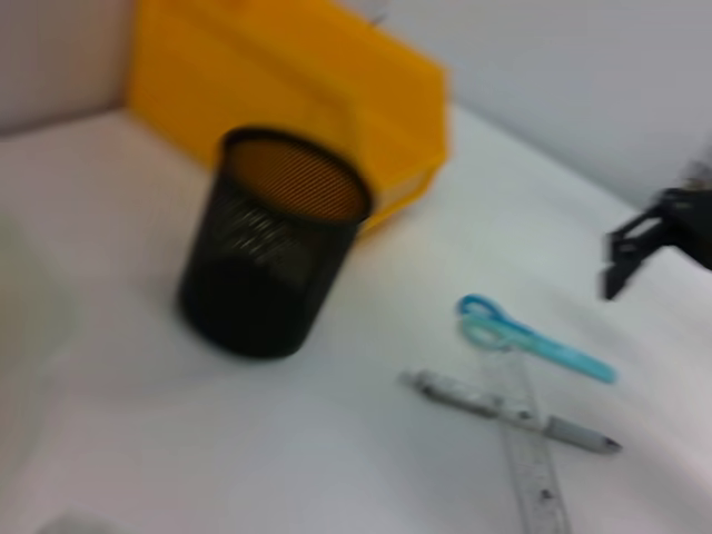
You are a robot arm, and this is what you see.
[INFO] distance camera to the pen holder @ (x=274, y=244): 31.9 cm.
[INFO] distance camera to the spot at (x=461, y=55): 83.6 cm.
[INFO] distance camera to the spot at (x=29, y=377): 30.1 cm.
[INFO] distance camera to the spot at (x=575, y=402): 45.7 cm.
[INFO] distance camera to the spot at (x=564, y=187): 75.5 cm.
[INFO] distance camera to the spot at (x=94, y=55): 46.6 cm.
